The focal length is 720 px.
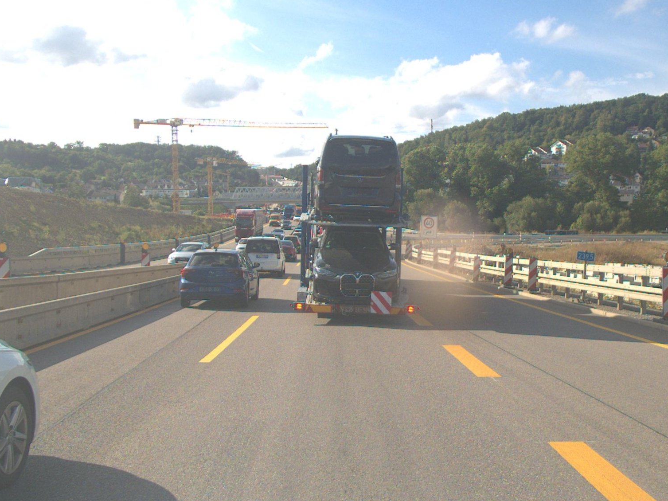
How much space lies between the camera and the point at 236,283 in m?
17.6

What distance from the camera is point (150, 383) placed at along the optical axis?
8.21 meters

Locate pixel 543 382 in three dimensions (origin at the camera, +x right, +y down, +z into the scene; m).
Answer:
(2.48, 1.49, 8.36)

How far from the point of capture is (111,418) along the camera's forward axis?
6.58 meters

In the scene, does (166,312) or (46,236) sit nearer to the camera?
(166,312)

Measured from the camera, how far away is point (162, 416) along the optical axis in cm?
665

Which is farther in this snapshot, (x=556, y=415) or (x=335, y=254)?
(x=335, y=254)

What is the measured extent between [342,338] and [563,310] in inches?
330

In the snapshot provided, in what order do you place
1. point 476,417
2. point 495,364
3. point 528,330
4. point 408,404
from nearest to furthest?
point 476,417 → point 408,404 → point 495,364 → point 528,330

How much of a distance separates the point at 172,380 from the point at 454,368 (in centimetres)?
358

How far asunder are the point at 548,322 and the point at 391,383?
825cm

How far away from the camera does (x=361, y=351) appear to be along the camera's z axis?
1087 cm

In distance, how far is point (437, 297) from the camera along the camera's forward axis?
2256cm

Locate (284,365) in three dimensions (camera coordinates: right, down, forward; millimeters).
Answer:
(-659, 1460, 9524)

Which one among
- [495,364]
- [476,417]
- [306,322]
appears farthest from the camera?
[306,322]

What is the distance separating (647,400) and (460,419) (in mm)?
2280

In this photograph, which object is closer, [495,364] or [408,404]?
[408,404]

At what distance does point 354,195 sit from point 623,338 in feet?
19.5

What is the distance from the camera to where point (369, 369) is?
30.3ft

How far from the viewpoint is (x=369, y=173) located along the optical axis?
1493 centimetres

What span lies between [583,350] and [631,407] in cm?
407

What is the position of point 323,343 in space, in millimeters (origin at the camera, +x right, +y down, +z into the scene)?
(-171, 1436, 11568)

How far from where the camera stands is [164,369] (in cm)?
909
